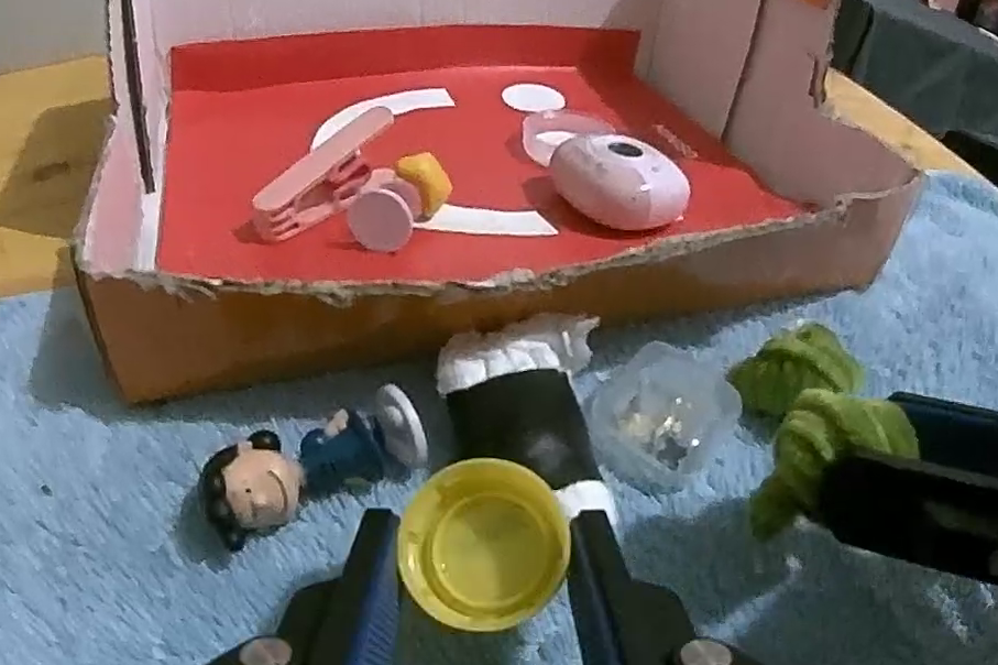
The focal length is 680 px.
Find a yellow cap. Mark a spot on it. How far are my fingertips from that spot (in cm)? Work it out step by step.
Where the fingertips would meet: at (483, 534), depth ~ 13.1 cm
Yellow cap: at (484, 543), depth ~ 11.4 cm
Ahead = object depth - fingertip depth = 11.4 - 13.1 = -1.7 cm
Right of the fingertips ~ 0.0 cm
Down from the fingertips ~ -0.3 cm
Total distance = sqrt(ahead**2 + right**2 + down**2) = sqrt((-1.7)**2 + 0.0**2 + (-0.3)**2) = 1.7 cm
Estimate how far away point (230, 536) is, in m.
0.130
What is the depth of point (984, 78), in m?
0.865
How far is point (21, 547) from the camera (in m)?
0.128
